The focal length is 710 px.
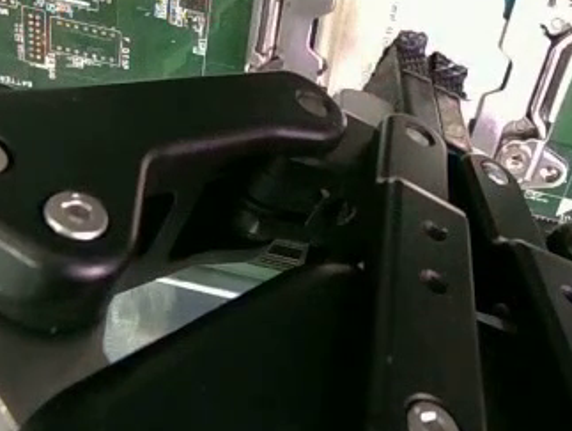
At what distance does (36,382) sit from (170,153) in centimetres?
3.1

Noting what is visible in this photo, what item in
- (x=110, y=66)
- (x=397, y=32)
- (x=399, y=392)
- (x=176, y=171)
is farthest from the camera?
(x=110, y=66)

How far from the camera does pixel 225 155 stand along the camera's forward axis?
0.10m

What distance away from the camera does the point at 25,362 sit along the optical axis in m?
0.07

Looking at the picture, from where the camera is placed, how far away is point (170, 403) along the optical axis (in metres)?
0.07

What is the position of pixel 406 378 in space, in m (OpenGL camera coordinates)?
(0.011, -0.015, -0.067)

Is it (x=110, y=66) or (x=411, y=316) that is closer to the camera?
(x=411, y=316)

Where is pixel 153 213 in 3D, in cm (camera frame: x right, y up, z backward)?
(-1.7, 0.0, -9.7)

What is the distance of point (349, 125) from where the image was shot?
0.394 ft

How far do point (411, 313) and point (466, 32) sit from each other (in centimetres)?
11.0

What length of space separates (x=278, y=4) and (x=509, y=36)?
0.06m

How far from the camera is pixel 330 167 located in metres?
0.11

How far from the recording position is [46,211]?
7.4 centimetres

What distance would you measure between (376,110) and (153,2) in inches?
3.24

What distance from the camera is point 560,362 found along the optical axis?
0.259 feet

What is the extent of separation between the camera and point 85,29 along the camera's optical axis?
0.635 feet

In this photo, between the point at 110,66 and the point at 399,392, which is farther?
the point at 110,66

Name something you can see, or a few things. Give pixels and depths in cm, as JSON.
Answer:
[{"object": "cpu", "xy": [362, 25], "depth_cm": 17.0}]
